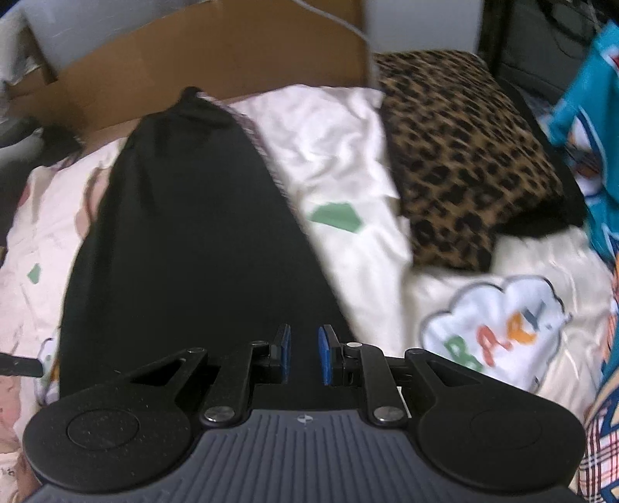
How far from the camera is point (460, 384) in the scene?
7.3cm

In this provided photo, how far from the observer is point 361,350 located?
0.095 m

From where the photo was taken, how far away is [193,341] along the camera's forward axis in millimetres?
257

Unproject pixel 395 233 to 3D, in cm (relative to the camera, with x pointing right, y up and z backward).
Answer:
(8.8, 2.9, -27.1)

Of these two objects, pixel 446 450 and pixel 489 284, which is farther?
pixel 489 284

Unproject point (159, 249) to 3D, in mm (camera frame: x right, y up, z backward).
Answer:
(-175, 16, -313)

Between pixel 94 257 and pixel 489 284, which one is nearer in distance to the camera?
pixel 489 284

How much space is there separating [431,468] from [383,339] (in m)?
0.204

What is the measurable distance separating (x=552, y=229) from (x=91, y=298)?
22.72 inches

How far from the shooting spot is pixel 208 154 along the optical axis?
14.81 inches

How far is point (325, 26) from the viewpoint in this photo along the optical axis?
1.154 ft

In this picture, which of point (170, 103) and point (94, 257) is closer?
point (94, 257)

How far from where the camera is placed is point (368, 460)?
1.80 inches

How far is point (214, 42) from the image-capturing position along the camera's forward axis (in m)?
0.400

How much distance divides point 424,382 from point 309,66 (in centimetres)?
52.9

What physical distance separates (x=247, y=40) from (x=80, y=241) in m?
0.451

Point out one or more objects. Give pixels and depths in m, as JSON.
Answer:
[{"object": "leopard-print cloth", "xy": [464, 166], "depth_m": 0.248}, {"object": "cream bedsheet", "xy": [348, 135], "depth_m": 0.363}]

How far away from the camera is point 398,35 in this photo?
0.346 metres
